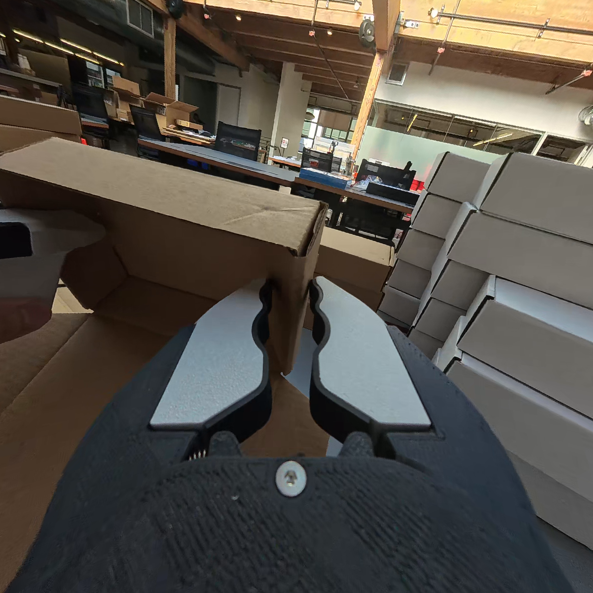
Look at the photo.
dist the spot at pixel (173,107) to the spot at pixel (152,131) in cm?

75.0

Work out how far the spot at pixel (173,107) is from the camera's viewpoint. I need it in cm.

424.1

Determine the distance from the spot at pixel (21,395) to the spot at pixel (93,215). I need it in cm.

10.9

